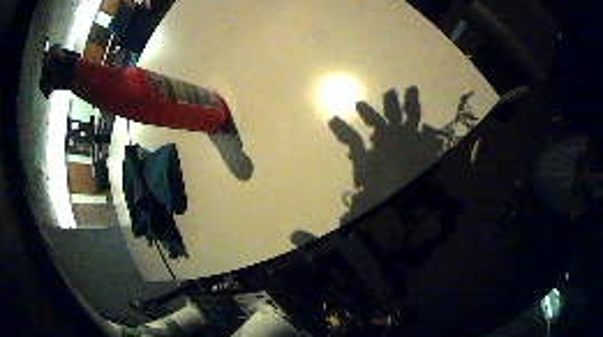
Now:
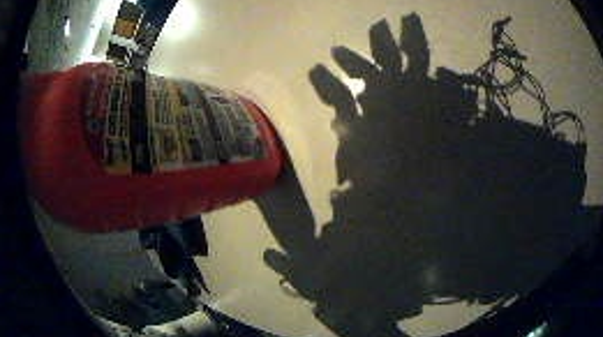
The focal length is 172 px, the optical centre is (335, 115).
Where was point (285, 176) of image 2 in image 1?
[227, 126]
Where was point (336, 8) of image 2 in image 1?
[250, 40]
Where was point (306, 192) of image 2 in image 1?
[237, 128]
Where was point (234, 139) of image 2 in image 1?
[204, 99]
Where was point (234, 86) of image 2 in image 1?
[204, 86]
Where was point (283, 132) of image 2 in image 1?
[227, 102]
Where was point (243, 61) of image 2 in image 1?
[209, 71]
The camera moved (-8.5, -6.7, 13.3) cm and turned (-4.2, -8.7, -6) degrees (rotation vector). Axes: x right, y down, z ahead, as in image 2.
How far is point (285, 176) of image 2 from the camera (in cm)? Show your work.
Same point in image 1: (227, 126)
Lens distortion: too large to triangulate
Depth by eye ≈ 12.4 cm
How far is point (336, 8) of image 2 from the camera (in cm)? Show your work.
Same point in image 1: (250, 40)
Lens distortion: too large to triangulate
Depth by eye ≈ 12.5 cm
